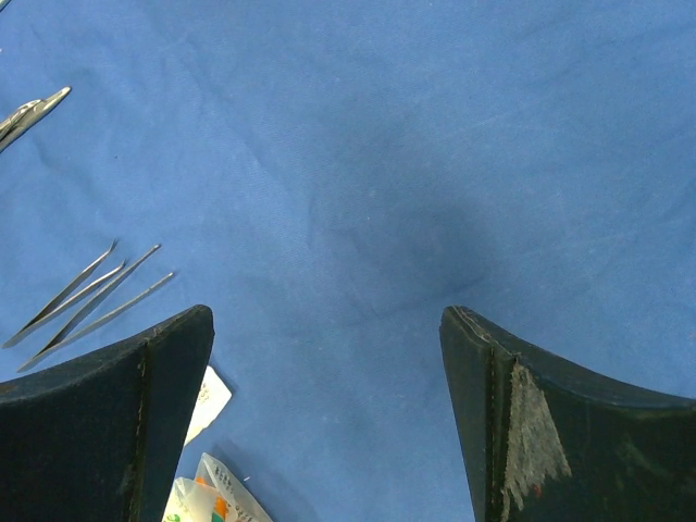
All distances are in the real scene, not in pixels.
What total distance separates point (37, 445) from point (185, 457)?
8.70 inches

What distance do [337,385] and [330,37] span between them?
18.8 cm

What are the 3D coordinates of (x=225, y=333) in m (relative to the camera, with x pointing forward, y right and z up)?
(0.249, -0.072, -0.040)

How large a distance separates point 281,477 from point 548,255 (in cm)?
18.9

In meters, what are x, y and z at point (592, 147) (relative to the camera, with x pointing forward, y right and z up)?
(0.200, 0.115, 0.055)

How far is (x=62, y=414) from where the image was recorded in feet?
0.221

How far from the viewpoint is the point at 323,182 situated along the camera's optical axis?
0.232m

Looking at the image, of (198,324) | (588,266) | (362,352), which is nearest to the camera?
(198,324)

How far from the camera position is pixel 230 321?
0.248m

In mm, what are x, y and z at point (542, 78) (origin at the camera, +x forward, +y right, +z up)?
(204, 93, 89)

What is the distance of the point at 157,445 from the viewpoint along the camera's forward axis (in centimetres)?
10.3

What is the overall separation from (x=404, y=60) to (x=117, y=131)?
177mm

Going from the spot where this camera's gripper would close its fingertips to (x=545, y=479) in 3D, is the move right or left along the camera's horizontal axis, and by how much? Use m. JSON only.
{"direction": "right", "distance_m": 0.043}

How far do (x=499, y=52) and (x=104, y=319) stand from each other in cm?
27.3

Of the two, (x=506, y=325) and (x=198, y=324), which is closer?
(x=198, y=324)

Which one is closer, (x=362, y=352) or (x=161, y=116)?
(x=362, y=352)

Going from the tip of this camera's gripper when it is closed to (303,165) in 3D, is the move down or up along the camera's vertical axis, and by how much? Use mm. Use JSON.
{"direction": "up", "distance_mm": 71}

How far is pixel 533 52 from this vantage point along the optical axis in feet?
0.670

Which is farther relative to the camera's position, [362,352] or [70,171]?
[70,171]

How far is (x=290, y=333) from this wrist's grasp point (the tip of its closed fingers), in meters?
0.095

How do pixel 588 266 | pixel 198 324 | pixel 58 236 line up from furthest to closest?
pixel 58 236
pixel 588 266
pixel 198 324

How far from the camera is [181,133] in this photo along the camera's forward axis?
251 millimetres

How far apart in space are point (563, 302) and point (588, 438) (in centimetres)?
15.9

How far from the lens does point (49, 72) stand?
27.2 centimetres

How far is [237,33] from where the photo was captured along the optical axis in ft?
0.788

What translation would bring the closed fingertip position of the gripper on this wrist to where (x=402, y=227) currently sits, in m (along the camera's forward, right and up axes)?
(0.073, 0.036, 0.036)

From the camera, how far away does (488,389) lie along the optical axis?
0.336 feet
